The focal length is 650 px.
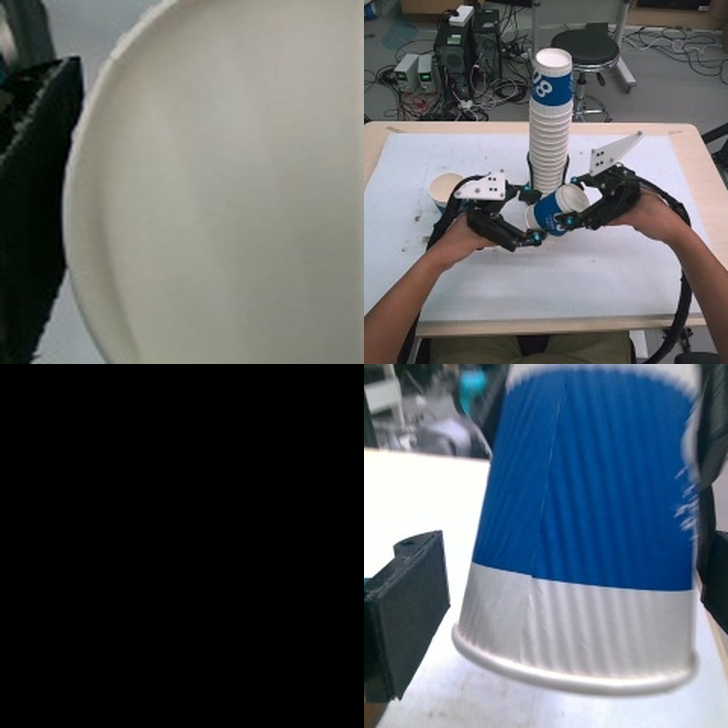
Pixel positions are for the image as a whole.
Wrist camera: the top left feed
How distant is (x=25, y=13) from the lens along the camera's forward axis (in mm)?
137

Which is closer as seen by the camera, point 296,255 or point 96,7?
point 296,255

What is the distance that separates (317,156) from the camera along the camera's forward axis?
7.7 cm

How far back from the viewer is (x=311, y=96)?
75 mm

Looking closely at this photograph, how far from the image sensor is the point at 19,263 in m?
0.085

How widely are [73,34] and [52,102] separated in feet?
0.934

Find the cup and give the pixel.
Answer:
(341, 213)

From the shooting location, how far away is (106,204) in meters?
0.084

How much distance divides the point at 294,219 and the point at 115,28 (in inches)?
11.92

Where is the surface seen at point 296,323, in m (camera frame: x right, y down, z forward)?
(0.015, 0.018, 0.083)

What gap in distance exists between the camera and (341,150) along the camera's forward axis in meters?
0.077

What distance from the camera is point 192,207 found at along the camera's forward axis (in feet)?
0.268

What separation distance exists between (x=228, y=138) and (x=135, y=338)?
1.17 inches

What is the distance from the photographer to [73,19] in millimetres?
374

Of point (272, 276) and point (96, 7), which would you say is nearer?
point (272, 276)

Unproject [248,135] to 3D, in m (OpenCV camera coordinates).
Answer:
(0.008, -0.006, 0.077)
